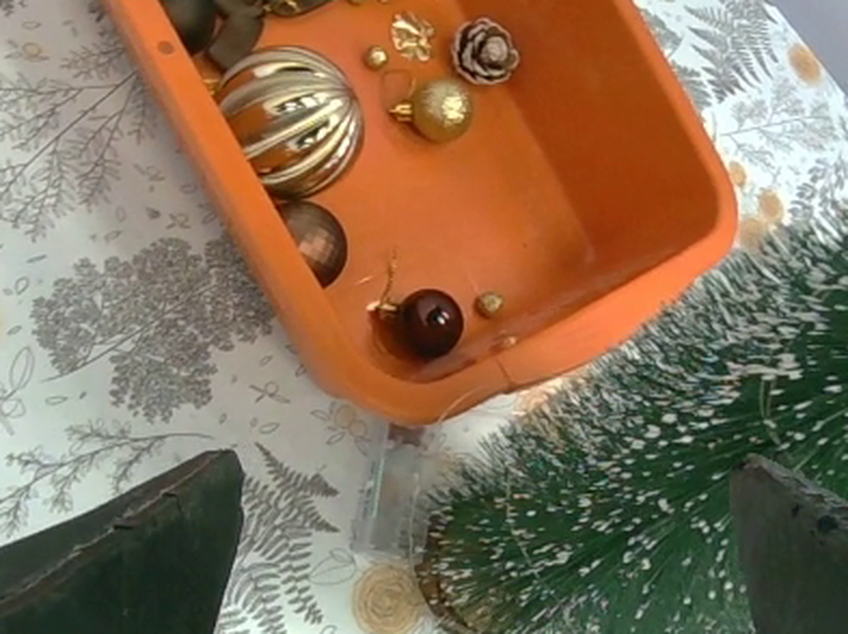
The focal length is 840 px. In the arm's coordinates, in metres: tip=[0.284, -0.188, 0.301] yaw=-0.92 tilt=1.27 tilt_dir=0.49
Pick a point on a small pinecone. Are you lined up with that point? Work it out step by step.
Small pinecone: pixel (484, 52)
Going straight down, the gripper lands at: (187, 599)
Error right in the image ≈ 0.123 m
Error up in the image ≈ 0.332 m
Image right, in the arm's axes = (cos(yaw), sin(yaw)) = (cos(-0.92), sin(-0.92)) = (0.606, -0.796)
Image up, in the arm's axes = (-sin(yaw), cos(yaw)) = (0.796, 0.606)
Move = error right × image right + error up × image up = 0.123 × (0.606, -0.796) + 0.332 × (0.796, 0.606) = (0.339, 0.103) m
Target = tip + move = (0.284, -0.188) + (0.339, 0.103) = (0.623, -0.085) m
Distance to move = √(0.339² + 0.103²) = 0.354 m
Lined up (within 0.02 m)? 0.354 ≥ 0.02, so no
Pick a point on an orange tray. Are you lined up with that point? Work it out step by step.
Orange tray: pixel (581, 203)
Going straight down, the gripper lands at: (187, 599)
Error right in the image ≈ 0.208 m
Error up in the image ≈ 0.260 m
Image right, in the arm's axes = (cos(yaw), sin(yaw)) = (cos(-0.92), sin(-0.92)) = (0.606, -0.796)
Image up, in the arm's axes = (-sin(yaw), cos(yaw)) = (0.796, 0.606)
Move = error right × image right + error up × image up = 0.208 × (0.606, -0.796) + 0.260 × (0.796, 0.606) = (0.333, -0.008) m
Target = tip + move = (0.284, -0.188) + (0.333, -0.008) = (0.617, -0.196) m
Distance to move = √(0.333² + (-0.008)²) = 0.333 m
Lined up (within 0.02 m)? 0.333 ≥ 0.02, so no
